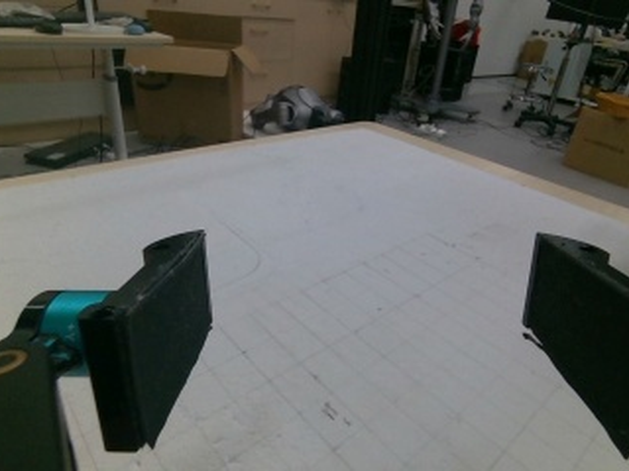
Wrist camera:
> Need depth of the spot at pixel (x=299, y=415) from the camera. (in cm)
19.7
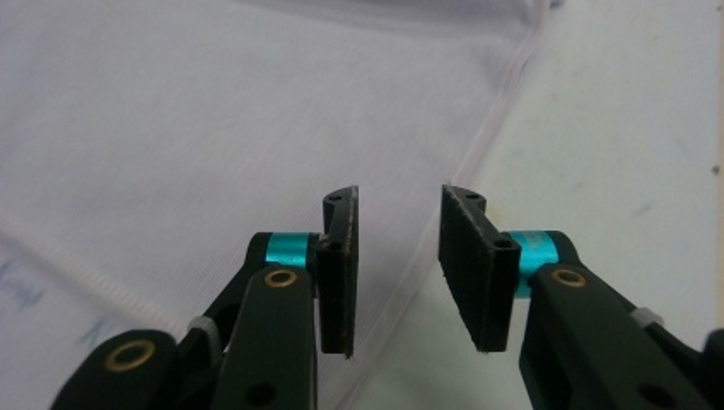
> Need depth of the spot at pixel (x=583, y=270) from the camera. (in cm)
7.0
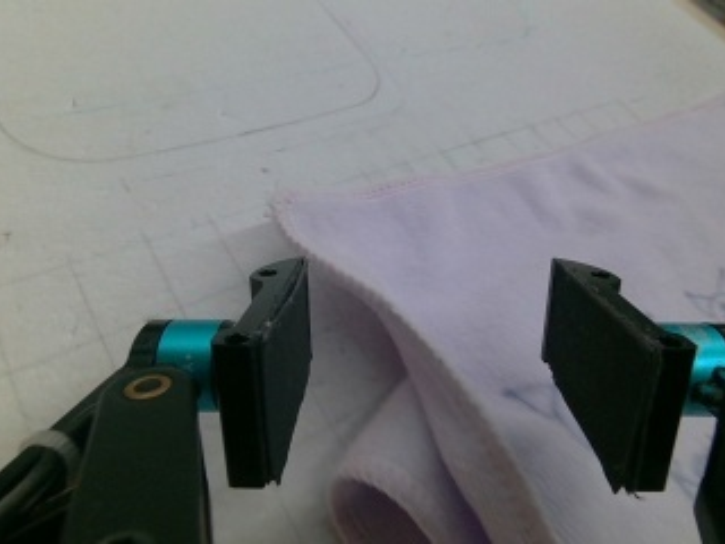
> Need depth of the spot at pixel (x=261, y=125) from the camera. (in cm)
18.2
